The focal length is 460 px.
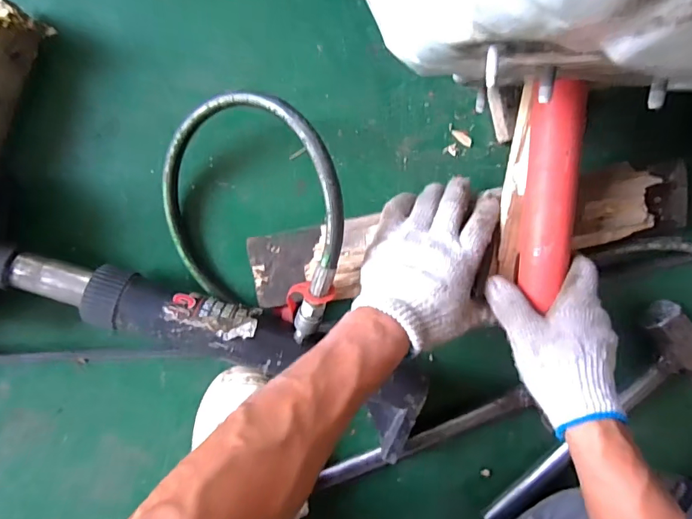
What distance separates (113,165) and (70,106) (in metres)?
0.068

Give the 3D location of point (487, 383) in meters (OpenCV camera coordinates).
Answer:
(0.159, 0.140, 0.515)

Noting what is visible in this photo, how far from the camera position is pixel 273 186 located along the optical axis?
1.585 ft

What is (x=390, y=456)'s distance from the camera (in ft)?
1.579

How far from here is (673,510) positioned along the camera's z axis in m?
0.304

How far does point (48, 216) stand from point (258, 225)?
21.2cm

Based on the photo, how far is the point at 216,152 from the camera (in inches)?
18.55

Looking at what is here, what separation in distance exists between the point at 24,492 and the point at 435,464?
484 mm

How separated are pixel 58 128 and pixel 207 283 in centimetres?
21.1

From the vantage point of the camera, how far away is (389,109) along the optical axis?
0.480 m

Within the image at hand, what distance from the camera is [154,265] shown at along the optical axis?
1.659 feet

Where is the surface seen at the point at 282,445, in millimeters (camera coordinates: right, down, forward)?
(-38, 112, 274)

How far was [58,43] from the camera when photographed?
442 millimetres

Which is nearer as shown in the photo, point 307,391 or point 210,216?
point 307,391

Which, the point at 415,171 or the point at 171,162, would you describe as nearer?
the point at 171,162

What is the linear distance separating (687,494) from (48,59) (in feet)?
2.732

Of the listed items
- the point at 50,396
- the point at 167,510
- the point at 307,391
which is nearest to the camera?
the point at 167,510

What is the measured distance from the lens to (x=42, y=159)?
1.487 feet

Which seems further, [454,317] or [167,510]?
[454,317]

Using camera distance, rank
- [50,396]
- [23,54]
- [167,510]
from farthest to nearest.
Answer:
[50,396] > [23,54] > [167,510]

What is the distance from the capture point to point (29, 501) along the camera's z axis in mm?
533

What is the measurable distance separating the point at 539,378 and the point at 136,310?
14.47 inches

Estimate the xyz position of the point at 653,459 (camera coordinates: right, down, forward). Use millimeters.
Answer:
(407, 265, 604)
